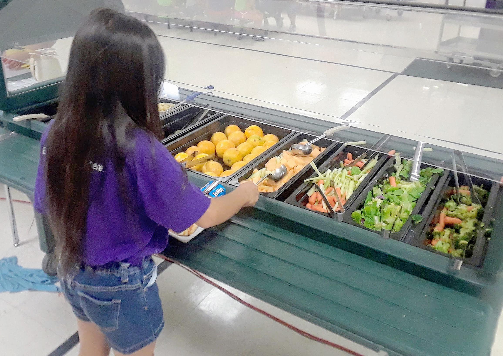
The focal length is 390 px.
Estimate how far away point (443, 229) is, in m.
1.178
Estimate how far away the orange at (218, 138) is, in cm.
174.1
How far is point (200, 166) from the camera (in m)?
1.576
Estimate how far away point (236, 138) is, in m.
1.709
